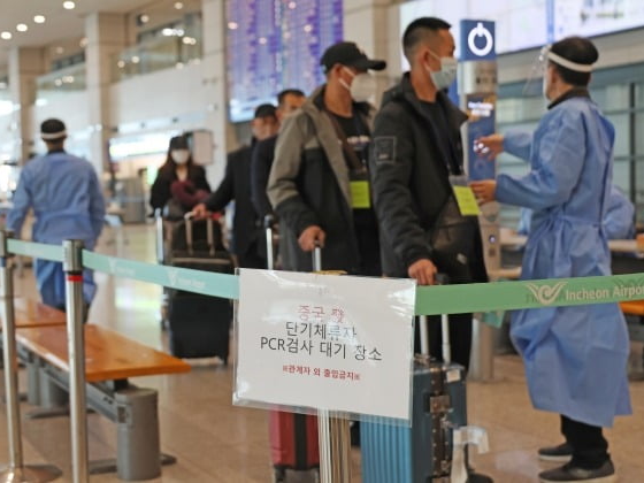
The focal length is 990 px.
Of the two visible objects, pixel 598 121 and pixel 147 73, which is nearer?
pixel 598 121

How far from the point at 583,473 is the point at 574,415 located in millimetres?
265

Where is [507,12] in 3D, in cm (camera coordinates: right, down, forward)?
(216, -267, 1147)

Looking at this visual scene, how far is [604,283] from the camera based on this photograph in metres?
2.33

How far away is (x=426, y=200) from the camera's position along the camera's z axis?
351 cm

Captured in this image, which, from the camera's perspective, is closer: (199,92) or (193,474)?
(193,474)

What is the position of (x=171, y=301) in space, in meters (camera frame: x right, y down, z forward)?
(-0.87, 0.35, 5.75)

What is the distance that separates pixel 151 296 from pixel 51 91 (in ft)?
63.3

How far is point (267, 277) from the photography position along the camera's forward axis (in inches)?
78.9

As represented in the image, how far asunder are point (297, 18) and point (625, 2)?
6.79 metres

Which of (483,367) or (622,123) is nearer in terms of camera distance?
(483,367)

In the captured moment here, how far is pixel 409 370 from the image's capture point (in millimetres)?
1825

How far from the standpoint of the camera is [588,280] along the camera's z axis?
2306mm

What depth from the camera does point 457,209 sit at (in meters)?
3.47

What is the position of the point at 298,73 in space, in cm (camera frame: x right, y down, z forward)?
(-38, -271, 1590)

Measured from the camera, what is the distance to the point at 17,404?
13.2 ft

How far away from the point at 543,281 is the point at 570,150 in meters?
1.35

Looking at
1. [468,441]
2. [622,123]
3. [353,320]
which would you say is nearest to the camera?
[353,320]

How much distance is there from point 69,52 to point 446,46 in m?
28.7

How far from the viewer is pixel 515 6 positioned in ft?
37.1

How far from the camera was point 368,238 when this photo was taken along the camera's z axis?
4.30 metres

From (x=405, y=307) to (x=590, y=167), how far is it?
6.29 ft

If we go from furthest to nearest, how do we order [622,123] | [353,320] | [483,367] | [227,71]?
[227,71] → [622,123] → [483,367] → [353,320]
